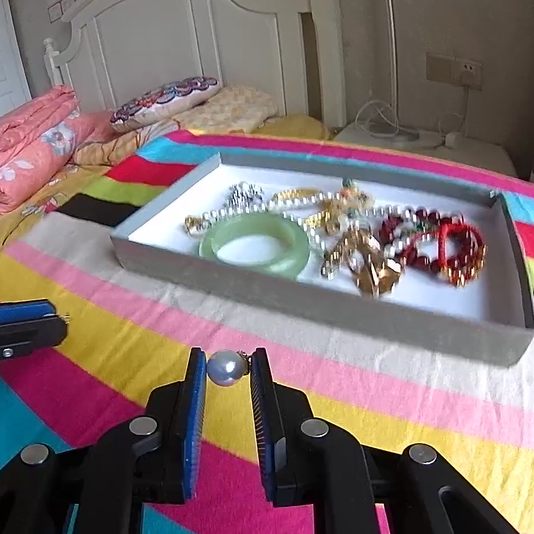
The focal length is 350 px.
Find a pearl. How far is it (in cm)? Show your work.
Pixel: (226, 367)
Endpoints: (227, 350), (227, 386)
Span in the image = 386 - 350 = 36 px
Real span ≈ 1.3 cm
Depth = focal length × real span / span in the image = 350 × 1.3 / 36 = 12.6 cm
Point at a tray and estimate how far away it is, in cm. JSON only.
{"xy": [338, 317], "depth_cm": 18.6}
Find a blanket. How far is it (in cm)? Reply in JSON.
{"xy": [452, 439], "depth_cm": 12.7}
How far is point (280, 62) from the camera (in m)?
0.971
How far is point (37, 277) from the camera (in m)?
0.288
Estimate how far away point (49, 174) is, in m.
1.012
